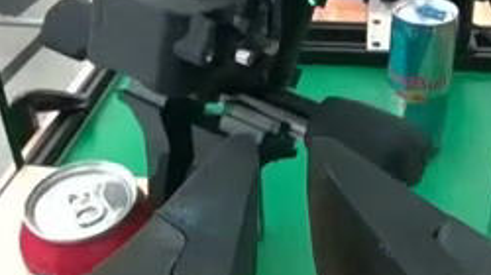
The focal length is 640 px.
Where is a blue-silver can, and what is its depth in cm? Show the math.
Pixel: (425, 14)
Endpoints: (389, 69), (451, 75)
Size in pixels = sqrt((451 - 389)^2 + (75 - 69)^2) = 62 px
Real size ≈ 5.0 cm
Depth = focal length * real size / size in pixels = 640 * 5.0 / 62 = 51.6 cm
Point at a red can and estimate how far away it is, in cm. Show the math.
Pixel: (89, 211)
Endpoints: (24, 258), (131, 174)
Size in pixels = sqrt((131 - 24)^2 + (258 - 174)^2) = 136 px
Real size ≈ 6.1 cm
Depth = focal length * real size / size in pixels = 640 * 6.1 / 136 = 28.7 cm
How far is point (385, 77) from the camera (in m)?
0.675
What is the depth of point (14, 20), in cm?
277.8
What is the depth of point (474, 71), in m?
0.669
